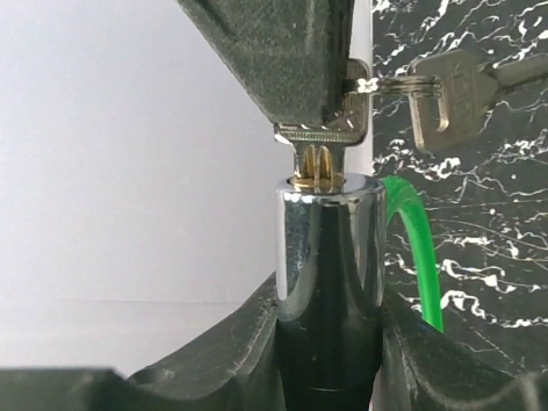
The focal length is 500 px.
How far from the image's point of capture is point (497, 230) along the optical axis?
0.547 meters

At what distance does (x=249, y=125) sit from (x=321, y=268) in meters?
0.674

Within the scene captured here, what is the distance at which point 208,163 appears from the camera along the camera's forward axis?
727 millimetres

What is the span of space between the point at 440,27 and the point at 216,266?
448 millimetres

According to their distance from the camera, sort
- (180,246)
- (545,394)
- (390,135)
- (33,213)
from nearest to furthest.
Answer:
1. (545,394)
2. (33,213)
3. (180,246)
4. (390,135)

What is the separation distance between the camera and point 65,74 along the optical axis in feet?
2.194

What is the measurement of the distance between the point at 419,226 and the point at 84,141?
568mm

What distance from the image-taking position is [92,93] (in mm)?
678

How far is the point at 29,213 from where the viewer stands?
642 millimetres

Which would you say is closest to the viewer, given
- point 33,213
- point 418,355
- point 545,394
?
point 545,394

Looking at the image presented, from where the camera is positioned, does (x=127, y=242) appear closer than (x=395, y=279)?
Yes

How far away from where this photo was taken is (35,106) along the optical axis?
0.654m

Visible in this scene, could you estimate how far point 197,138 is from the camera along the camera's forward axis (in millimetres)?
724

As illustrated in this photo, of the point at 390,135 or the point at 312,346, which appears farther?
the point at 390,135

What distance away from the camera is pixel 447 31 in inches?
25.29

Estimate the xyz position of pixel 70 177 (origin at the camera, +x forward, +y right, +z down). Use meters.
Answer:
(0.661, -0.250, -0.035)

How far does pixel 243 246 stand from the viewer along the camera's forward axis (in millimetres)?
736

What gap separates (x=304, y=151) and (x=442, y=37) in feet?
2.090

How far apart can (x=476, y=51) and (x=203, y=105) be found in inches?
14.70

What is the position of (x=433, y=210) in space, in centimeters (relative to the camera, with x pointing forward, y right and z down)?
(65.3, 21.5, 0.7)

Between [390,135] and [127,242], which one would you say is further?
[390,135]

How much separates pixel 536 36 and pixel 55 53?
0.571m

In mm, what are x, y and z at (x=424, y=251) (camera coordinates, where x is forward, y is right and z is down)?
(196, 61, 18)
